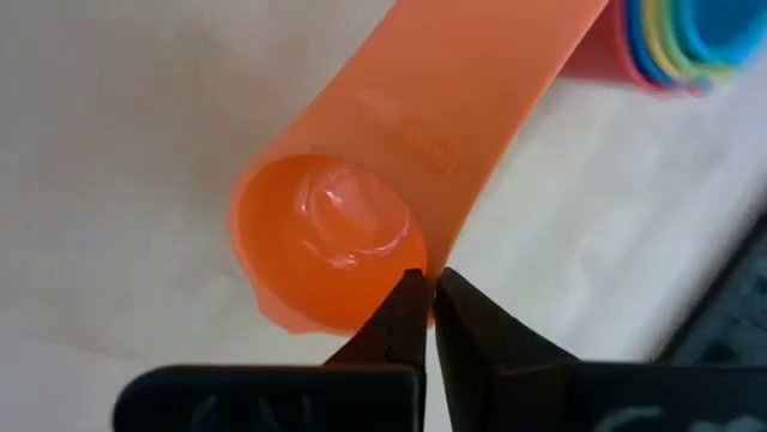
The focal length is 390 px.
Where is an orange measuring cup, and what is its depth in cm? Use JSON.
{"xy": [355, 196], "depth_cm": 12.9}
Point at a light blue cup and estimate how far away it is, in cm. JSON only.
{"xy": [720, 25], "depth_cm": 13.6}
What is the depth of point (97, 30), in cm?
10.4
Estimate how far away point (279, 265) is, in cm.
12.3
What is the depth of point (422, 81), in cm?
9.1
